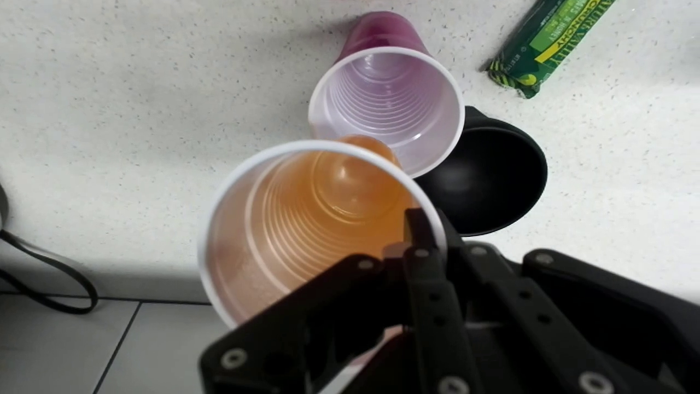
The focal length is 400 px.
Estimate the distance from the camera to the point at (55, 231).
Somewhere near 498 millimetres.
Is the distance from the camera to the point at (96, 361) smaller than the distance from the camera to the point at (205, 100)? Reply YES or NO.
NO.
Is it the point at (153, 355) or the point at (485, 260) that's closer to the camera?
Pretty sure it's the point at (485, 260).
